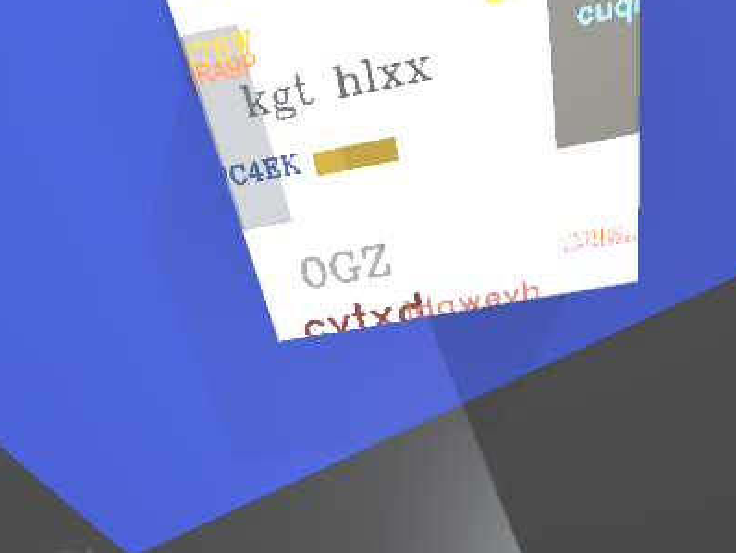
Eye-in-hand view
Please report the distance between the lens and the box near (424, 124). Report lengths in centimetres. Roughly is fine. 9 centimetres
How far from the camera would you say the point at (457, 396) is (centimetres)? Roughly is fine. 15 centimetres
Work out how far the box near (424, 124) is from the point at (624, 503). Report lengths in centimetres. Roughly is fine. 13 centimetres
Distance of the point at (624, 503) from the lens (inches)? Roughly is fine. 6 inches
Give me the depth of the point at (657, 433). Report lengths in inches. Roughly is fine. 6 inches
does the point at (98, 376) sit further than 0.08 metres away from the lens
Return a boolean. true
